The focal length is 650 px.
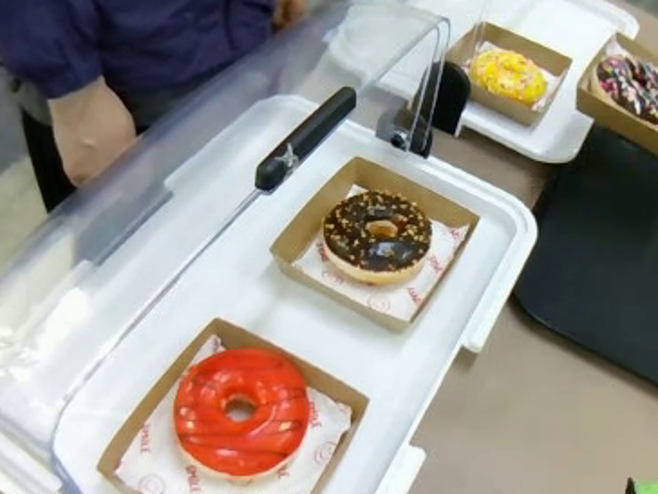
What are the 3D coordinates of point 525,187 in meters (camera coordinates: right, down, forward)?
(0.202, -0.065, 0.656)

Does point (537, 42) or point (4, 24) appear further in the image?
point (537, 42)

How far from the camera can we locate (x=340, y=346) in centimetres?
50.3

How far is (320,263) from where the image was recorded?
21.70 inches

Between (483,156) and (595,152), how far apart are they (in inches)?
5.72

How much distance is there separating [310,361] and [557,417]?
20.3 centimetres

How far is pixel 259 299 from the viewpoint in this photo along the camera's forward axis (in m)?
0.53

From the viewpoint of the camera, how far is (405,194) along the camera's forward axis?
0.60m

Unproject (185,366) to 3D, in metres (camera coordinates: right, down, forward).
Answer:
(-0.106, 0.084, 0.464)

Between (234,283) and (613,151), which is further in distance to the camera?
(613,151)

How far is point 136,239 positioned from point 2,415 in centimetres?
14.8

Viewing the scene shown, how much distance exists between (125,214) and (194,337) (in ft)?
0.46

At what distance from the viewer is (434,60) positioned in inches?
21.99

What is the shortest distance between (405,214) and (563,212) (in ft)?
0.59

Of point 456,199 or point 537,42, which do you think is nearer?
point 456,199

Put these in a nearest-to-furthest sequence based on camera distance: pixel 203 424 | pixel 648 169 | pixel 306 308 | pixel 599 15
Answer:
1. pixel 203 424
2. pixel 306 308
3. pixel 648 169
4. pixel 599 15

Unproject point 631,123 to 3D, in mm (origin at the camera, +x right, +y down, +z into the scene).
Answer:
(277, -122, 557)

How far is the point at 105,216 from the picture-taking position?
0.38 meters

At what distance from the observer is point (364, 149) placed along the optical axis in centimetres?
63.0

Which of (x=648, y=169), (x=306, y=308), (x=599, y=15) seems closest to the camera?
(x=306, y=308)

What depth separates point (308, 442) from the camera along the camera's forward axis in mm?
443

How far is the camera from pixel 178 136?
420mm

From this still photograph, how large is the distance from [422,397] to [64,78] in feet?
1.45
